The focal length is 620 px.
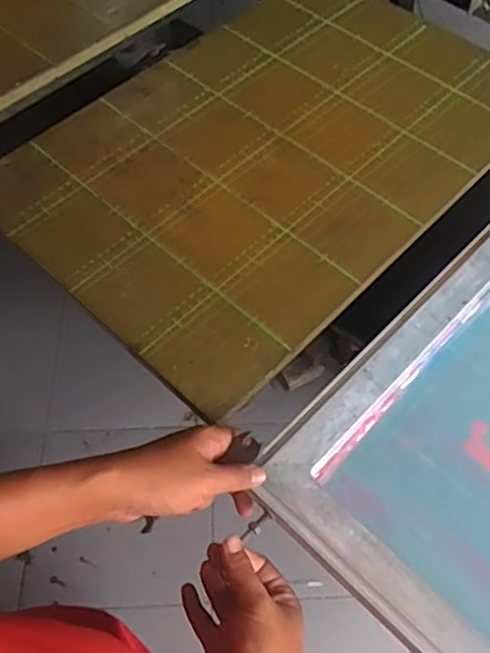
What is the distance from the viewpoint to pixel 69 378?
6.866 ft

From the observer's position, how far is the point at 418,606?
1.411ft

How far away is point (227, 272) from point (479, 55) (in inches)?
17.76

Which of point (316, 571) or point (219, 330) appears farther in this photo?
point (316, 571)

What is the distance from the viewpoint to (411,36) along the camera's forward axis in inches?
31.68

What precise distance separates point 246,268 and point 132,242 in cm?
12.1

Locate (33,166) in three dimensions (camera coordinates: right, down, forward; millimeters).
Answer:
(-229, -174, 687)

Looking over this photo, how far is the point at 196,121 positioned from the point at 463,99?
12.64 inches

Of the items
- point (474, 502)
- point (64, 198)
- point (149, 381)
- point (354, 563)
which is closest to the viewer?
point (354, 563)

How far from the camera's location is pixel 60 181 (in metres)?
0.679

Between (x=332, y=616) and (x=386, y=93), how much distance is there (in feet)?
3.434

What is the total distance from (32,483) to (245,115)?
0.498 metres

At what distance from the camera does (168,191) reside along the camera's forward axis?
0.669 meters

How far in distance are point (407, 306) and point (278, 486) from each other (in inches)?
8.12

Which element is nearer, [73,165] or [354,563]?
[354,563]

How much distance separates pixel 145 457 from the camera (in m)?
0.441

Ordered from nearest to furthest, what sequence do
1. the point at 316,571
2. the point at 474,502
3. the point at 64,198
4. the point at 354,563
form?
the point at 354,563
the point at 474,502
the point at 64,198
the point at 316,571

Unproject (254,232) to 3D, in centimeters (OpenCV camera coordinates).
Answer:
(1.0, -9.6, 64.0)

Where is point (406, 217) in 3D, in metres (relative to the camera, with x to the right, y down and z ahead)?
(0.170, -0.115, 0.653)

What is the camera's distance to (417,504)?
499 mm

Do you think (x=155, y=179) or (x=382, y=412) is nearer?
(x=382, y=412)

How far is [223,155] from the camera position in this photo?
69.6 centimetres

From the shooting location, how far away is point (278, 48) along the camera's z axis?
2.607 feet
